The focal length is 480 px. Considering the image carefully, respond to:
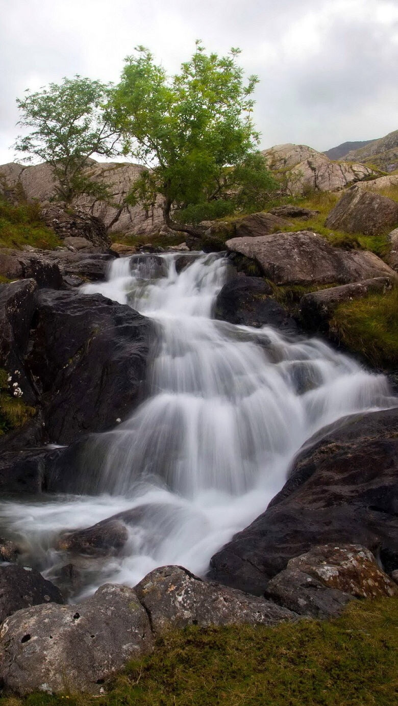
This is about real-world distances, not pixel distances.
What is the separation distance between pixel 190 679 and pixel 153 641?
50 cm

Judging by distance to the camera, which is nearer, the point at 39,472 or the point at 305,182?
the point at 39,472

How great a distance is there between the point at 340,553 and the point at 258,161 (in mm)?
21506

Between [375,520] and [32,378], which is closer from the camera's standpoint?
[375,520]

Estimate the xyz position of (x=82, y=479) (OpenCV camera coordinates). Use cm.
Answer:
(-187, 203, 775)

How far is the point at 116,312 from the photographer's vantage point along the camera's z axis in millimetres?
10719

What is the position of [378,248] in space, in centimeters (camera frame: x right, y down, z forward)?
(556, -325, 1496)

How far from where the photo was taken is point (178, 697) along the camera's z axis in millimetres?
2715

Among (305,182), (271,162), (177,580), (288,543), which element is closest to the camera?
(177,580)

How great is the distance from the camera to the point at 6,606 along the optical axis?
3.87 meters

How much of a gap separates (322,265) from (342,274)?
622 mm

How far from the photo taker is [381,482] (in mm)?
5539

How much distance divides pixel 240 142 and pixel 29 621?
22737mm

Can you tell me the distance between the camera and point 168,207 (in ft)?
74.6

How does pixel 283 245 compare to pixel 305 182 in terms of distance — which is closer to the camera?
pixel 283 245

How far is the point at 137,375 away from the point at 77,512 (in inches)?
120

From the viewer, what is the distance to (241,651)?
310 cm

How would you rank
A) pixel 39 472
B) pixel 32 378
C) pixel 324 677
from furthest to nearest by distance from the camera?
pixel 32 378
pixel 39 472
pixel 324 677

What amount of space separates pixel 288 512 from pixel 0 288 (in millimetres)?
7698

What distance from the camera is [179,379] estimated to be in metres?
9.76

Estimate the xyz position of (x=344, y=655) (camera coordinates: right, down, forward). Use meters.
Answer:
(0.90, 1.87, 2.99)

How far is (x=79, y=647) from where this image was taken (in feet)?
10.1

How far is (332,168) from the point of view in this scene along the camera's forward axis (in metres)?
30.6
